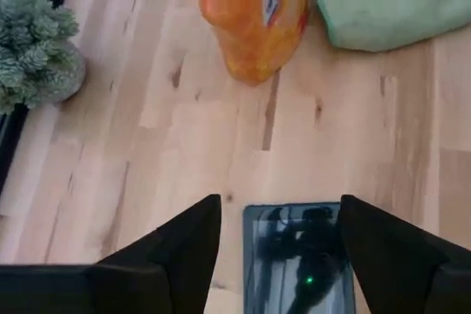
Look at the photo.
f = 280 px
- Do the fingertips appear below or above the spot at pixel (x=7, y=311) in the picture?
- above
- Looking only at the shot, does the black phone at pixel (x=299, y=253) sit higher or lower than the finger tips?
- lower
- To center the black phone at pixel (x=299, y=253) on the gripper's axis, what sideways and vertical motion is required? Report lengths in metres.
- right: 0.034 m; down: 0.148 m
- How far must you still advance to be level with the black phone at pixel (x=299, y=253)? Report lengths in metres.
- ~0.161 m
